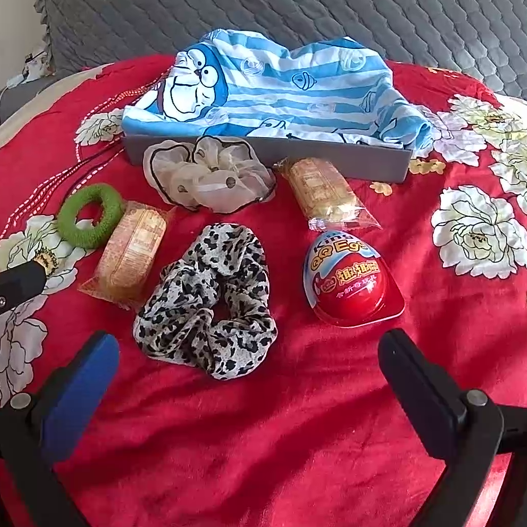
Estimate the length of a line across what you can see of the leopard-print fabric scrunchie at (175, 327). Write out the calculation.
Physical size ≈ 9.2 cm
Edge pixels: (185, 364), (256, 237)
Size in the image = √((256 - 185)² + (364 - 237)²) = 145 px
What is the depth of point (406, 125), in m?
0.239
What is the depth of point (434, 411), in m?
0.065
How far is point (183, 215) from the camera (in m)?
0.269
